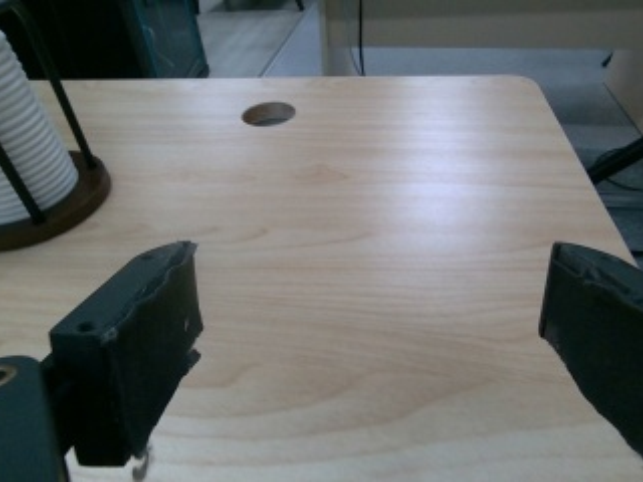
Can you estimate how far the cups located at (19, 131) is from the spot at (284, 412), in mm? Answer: 230
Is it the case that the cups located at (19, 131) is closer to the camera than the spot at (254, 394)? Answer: no
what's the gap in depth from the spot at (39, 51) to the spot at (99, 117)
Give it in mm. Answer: 146
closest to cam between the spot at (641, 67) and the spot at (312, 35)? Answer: spot at (641, 67)
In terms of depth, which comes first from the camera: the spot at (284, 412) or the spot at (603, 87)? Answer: spot at (284, 412)
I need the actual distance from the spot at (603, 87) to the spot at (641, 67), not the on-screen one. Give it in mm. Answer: 309
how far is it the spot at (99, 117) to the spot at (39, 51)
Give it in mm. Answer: 151
